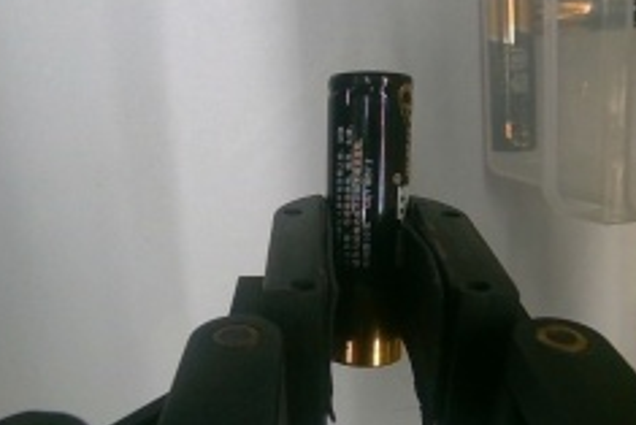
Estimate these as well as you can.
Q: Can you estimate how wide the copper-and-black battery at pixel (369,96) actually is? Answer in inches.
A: 0.5 in
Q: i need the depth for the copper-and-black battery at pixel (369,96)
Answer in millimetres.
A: 96 mm
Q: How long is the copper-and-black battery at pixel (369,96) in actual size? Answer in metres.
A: 0.050 m
